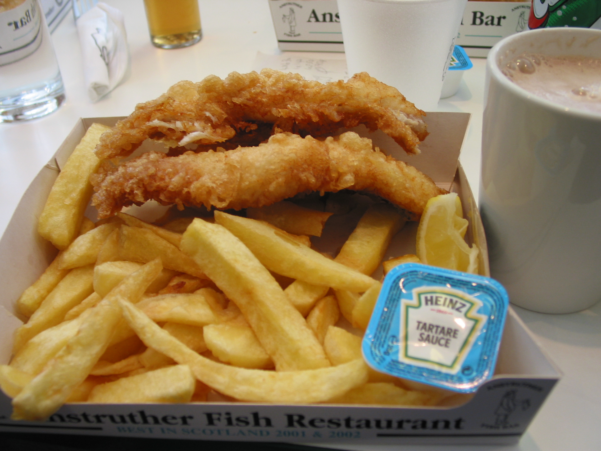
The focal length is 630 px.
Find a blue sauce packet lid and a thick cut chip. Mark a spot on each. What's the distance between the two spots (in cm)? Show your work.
Blue sauce packet lid: pixel (436, 327), depth: about 24.3 cm
Thick cut chip: pixel (250, 377), depth: about 24.8 cm
Gap across the image: about 7.5 cm
Depth gap = 24.8 - 24.3 = 0.5 cm
Straight-line distance = sqrt(gap across the image^2 + depth gap^2) = sqrt(7.5^2 + 0.5^2) = 7.5 cm
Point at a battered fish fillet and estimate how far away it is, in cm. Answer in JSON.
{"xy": [261, 175], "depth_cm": 29.8}
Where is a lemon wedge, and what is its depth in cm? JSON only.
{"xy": [445, 235], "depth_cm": 29.6}
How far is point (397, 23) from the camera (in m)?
0.395
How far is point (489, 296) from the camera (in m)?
0.251
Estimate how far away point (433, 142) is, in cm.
36.2
